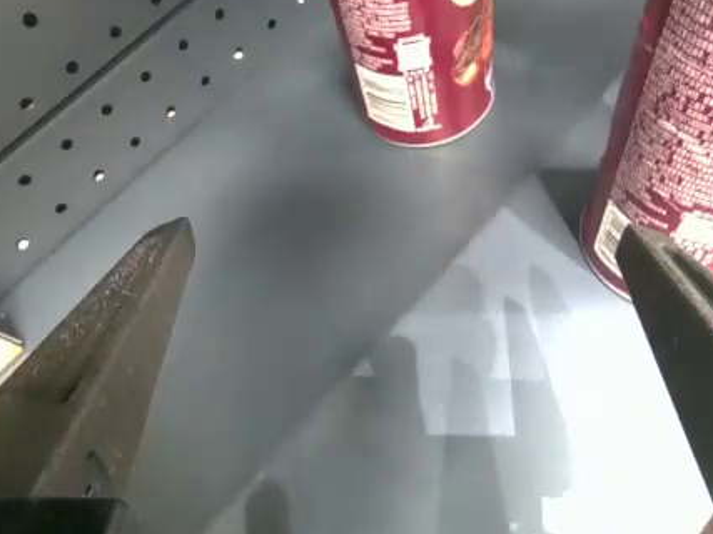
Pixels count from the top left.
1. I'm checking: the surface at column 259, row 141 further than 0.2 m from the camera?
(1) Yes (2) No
(1)
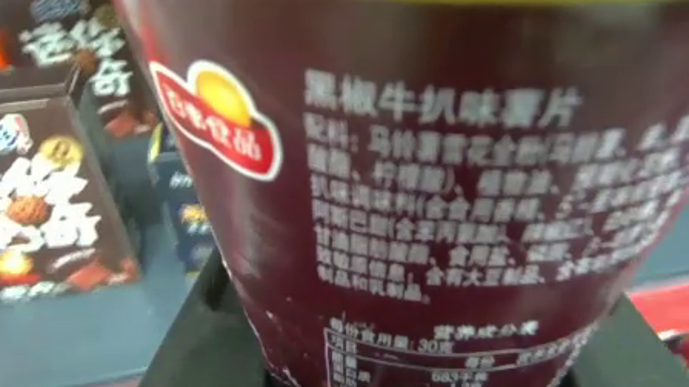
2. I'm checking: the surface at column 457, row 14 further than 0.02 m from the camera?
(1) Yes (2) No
(1)
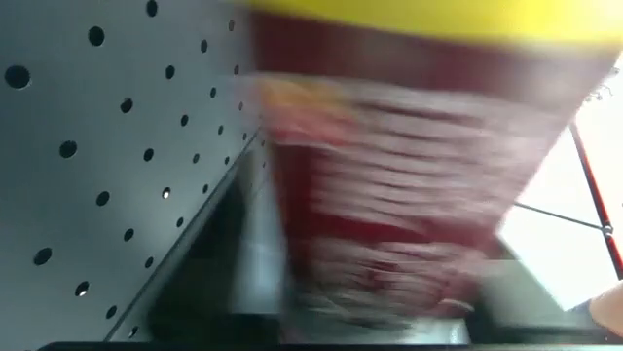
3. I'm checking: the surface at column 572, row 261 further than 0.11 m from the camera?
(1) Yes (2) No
(1)
